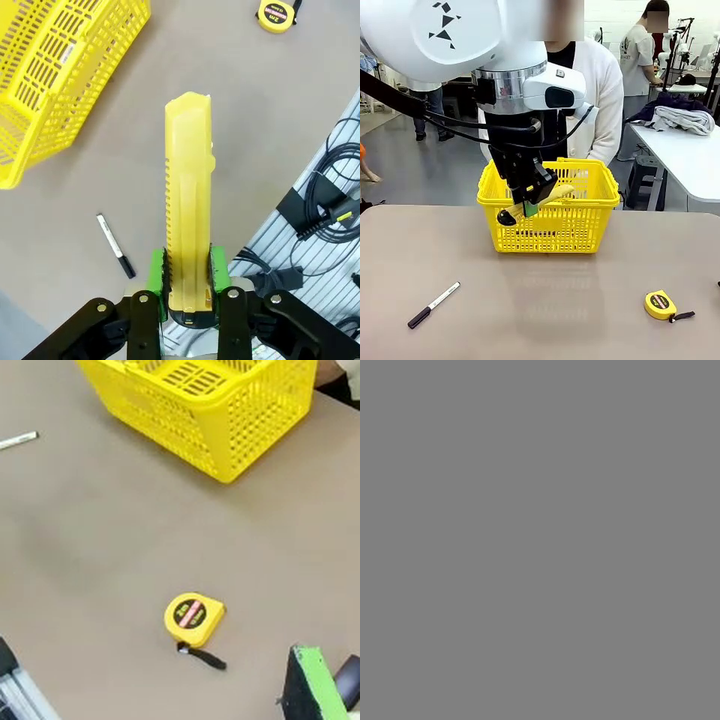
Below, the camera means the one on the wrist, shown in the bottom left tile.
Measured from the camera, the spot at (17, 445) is 0.900m away.
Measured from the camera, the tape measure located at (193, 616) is 0.619m away.
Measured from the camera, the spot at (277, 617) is 0.618m away.
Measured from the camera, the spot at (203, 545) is 0.698m away.
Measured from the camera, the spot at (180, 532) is 0.719m away.
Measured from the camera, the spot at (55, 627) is 0.671m away.
